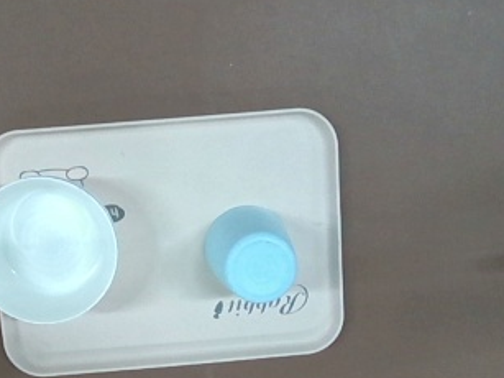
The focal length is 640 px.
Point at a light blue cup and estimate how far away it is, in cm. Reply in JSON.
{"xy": [250, 252], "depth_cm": 47.5}
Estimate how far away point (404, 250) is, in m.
0.57
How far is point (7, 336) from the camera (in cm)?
57.4
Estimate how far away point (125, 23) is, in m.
0.53
